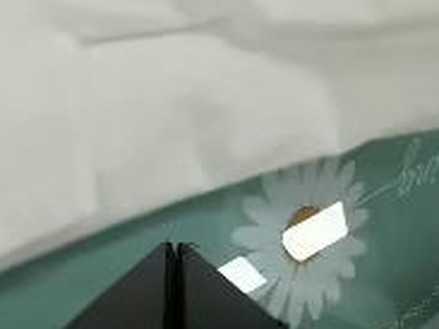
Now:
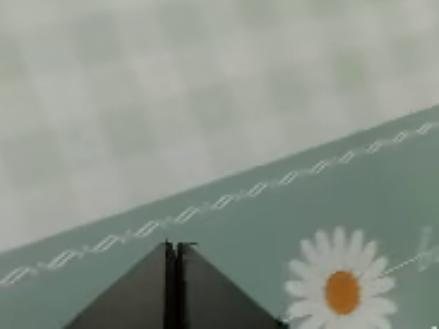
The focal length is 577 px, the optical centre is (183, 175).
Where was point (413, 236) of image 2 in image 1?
[396, 154]
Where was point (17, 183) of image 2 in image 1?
out of view
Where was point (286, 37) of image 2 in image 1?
out of view
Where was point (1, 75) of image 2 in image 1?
out of view
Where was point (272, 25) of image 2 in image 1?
out of view
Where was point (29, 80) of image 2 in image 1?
out of view
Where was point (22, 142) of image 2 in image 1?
out of view
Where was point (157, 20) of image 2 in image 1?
out of view
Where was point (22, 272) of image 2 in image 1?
out of view
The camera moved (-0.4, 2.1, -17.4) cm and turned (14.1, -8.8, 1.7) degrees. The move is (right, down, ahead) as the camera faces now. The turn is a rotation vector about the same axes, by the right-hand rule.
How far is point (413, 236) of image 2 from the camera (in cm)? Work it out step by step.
Match in image 1: (396, 154)
Lens distortion: small
With the camera's turn undone = (396, 154) rotated by (-14.1, 8.8, -1.7) degrees = (511, 293)
Shift in x = 511 - 413 = 98 px
Pixels from centre = 511 - 183 = 328 px
Depth = (focal length * move right - pixels from centre * move ahead) / shift = (577 * (-0.4) - 328 * (-17.4)) / 98 = (-230.8 - (-5707.2)) / 98 = 5476.4 / 98 = 55.9 cm
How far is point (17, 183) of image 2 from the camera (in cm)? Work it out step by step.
Match in image 1: out of view, so can't triangulate
Depth ≈ 40.9 cm
